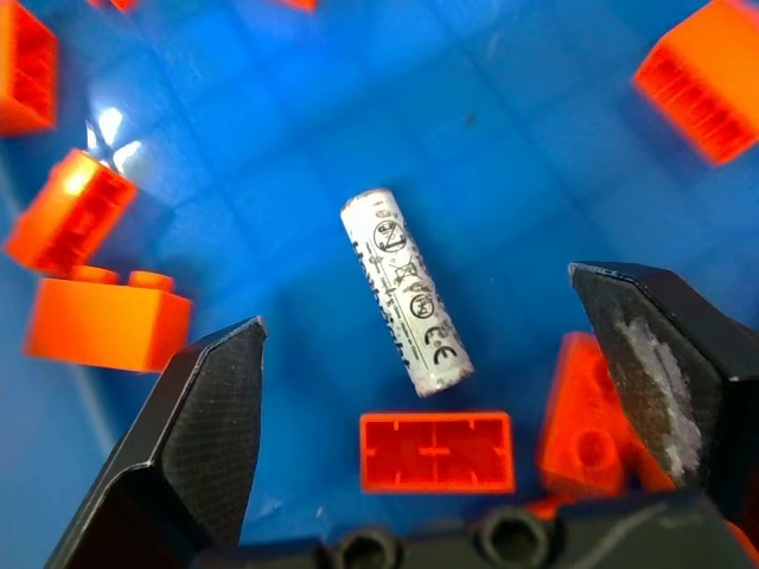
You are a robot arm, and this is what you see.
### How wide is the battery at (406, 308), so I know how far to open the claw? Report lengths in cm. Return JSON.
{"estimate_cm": 1.4}

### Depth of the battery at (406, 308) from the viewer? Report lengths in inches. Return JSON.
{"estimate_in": 4.5}

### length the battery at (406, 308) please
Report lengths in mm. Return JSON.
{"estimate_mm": 53}

